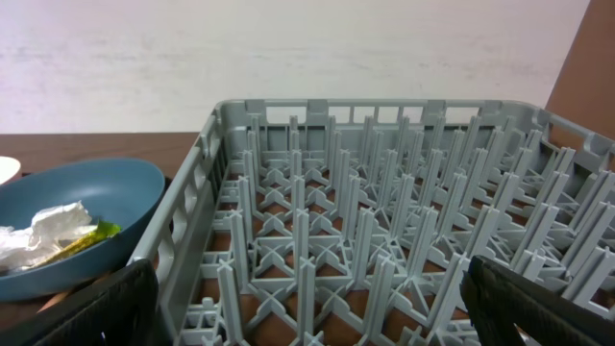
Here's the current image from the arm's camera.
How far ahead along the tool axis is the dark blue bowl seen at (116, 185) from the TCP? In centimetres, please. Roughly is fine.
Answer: Approx. 28 cm.
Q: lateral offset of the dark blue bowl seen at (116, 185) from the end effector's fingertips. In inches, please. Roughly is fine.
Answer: Left by 10 in.
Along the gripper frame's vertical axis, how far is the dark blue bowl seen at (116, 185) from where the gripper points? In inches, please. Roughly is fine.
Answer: Down by 4 in.
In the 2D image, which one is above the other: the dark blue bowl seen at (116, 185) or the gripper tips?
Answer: The dark blue bowl seen at (116, 185).
